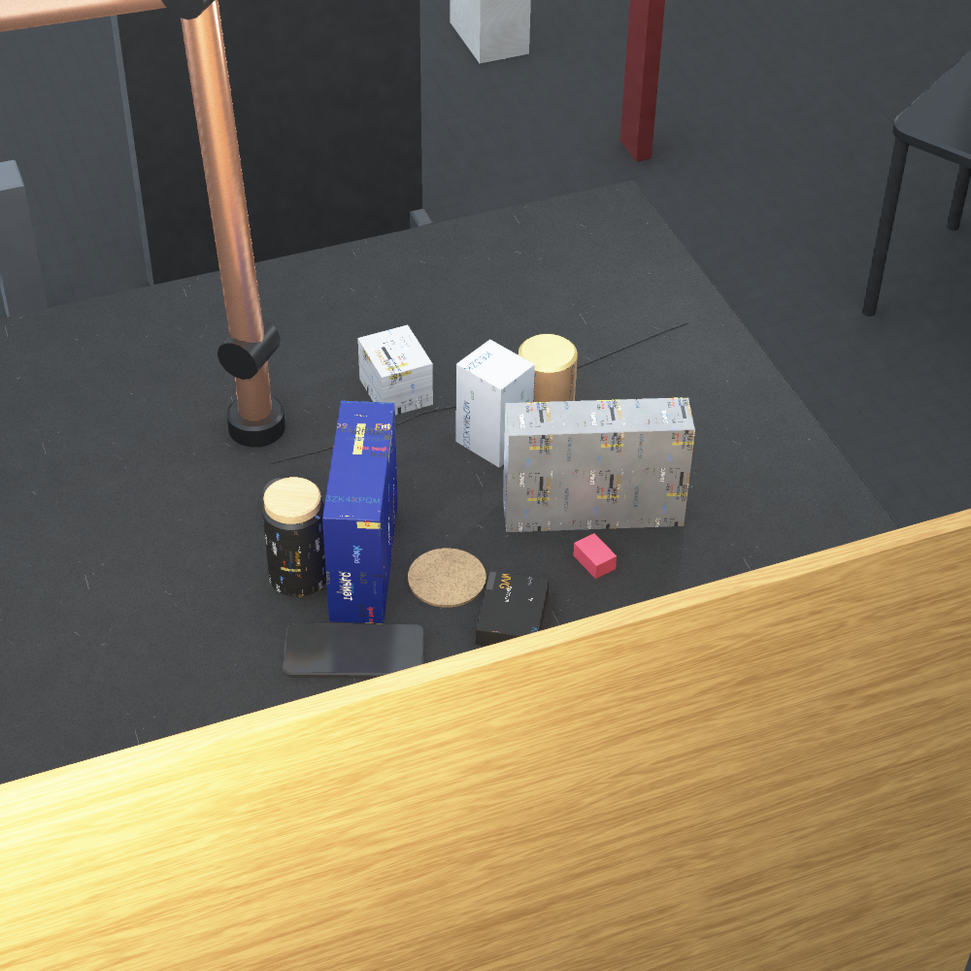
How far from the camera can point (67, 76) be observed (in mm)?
4573

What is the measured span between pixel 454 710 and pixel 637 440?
60.4 cm

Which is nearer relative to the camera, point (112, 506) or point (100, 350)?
point (112, 506)

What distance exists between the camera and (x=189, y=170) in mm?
3772

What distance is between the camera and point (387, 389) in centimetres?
240.8

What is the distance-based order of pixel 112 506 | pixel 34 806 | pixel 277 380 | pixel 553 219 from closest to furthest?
1. pixel 34 806
2. pixel 112 506
3. pixel 277 380
4. pixel 553 219

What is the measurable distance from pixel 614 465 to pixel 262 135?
1796 millimetres

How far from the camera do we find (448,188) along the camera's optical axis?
425.6 cm

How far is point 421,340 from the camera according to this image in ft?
8.376

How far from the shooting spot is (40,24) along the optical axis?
204.7 centimetres

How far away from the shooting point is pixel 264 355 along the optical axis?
2.309m

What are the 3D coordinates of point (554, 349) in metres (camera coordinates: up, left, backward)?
(0.171, -0.087, -2.372)

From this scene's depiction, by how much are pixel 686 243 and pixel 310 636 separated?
2179mm

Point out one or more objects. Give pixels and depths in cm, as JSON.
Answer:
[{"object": "jar", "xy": [294, 536], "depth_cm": 213.6}, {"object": "block", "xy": [594, 555], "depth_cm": 223.7}]

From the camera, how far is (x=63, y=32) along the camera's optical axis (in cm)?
471.7

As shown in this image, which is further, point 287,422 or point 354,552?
point 287,422

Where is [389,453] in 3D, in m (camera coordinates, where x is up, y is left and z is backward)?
(0.036, 0.109, -2.166)

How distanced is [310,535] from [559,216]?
0.822 metres
